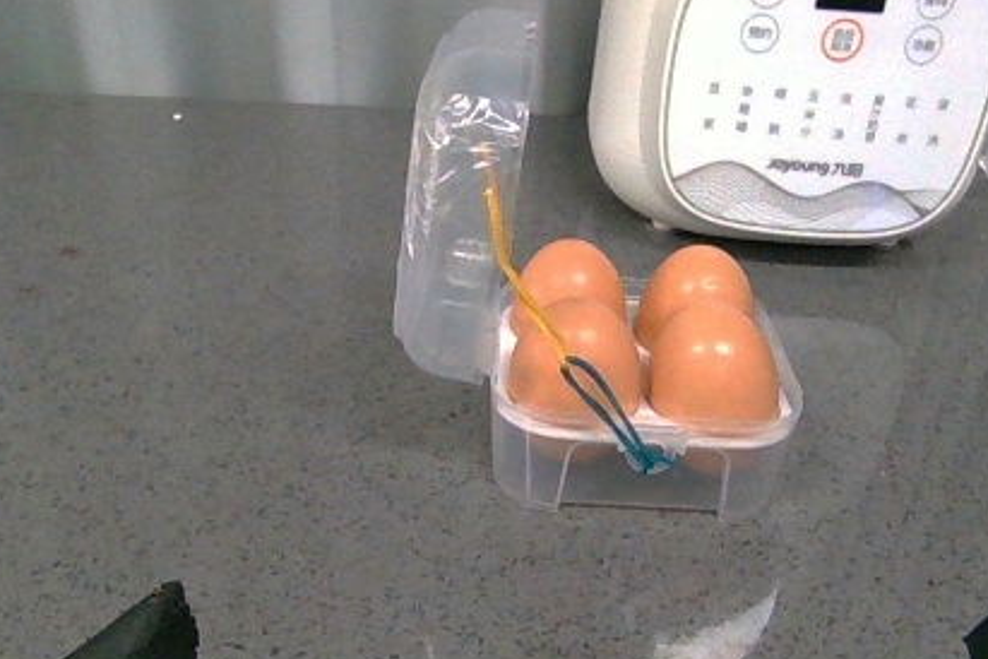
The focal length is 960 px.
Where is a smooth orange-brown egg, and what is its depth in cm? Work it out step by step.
Position in the image: (700, 272)
Edges: (640, 308), (744, 272)
Size in pixels = √((744 − 640)² + (308 − 272)²) = 110 px
Real size ≈ 3.8 cm
Distance from the camera = focal length × real size / size in pixels = 960 × 3.8 / 110 = 33.2 cm
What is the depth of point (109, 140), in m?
0.62
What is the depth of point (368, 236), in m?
0.50
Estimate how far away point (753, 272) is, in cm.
48.2
